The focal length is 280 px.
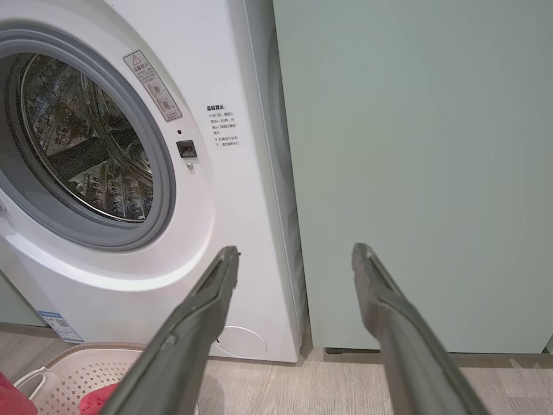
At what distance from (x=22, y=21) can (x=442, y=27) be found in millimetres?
462

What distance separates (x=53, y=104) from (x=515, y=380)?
1113 mm

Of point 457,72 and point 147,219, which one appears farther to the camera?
point 147,219

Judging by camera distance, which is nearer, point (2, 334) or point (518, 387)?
point (518, 387)

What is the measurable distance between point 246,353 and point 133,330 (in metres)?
0.250

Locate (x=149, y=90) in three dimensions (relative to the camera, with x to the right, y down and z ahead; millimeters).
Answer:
(-154, -141, 348)

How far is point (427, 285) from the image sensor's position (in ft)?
1.353

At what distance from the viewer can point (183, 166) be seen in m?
0.396

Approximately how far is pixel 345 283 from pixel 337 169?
0.644 feet

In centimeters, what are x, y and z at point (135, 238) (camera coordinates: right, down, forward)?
(-24.0, 5.4, 49.0)

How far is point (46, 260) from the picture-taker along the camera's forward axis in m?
0.552

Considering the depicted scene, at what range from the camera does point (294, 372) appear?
23.09 inches

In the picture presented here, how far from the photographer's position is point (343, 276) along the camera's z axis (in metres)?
0.431

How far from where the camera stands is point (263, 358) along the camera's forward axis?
58.8 centimetres

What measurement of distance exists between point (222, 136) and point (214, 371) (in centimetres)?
52.8

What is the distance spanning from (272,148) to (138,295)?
39.9cm

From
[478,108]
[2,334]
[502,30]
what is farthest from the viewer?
[2,334]

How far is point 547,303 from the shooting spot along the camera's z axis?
39.2cm

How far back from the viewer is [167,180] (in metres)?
0.413

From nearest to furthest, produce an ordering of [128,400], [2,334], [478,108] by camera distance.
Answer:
[128,400]
[478,108]
[2,334]

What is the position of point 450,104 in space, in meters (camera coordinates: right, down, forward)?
(0.182, -0.108, 0.281)

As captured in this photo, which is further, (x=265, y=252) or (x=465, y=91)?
(x=265, y=252)

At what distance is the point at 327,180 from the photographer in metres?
0.351
